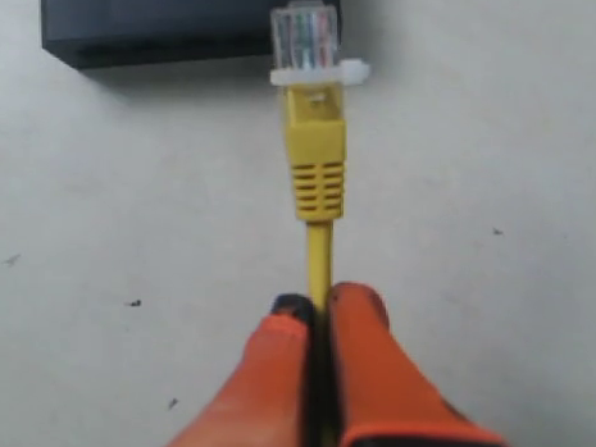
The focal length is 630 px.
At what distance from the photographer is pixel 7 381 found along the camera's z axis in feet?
0.628

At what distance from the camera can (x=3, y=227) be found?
0.193 metres

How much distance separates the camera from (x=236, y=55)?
0.623ft

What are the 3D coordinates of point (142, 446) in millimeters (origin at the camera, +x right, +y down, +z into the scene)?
(-44, 63, 189)

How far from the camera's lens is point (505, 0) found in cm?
19.0

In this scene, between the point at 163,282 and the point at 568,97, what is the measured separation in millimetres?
134

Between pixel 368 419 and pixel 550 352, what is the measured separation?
12.7 cm

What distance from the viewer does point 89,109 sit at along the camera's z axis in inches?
7.63

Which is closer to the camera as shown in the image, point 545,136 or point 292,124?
point 292,124

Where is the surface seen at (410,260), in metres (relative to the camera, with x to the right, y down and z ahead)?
(0.033, 0.011, 0.188)

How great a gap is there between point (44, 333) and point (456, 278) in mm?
122

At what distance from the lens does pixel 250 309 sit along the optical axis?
18.9 cm

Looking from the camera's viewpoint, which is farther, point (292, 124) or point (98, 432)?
point (98, 432)

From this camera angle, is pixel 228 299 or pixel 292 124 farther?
pixel 228 299

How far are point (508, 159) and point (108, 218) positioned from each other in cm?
12.1

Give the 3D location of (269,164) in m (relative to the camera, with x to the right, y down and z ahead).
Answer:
(-0.009, -0.018, 0.190)

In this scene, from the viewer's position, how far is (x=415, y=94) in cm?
19.0

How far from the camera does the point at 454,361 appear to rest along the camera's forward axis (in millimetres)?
186

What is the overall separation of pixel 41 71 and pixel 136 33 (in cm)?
4.3

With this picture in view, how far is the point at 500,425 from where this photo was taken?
185 millimetres

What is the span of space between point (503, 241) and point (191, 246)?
9.2 centimetres
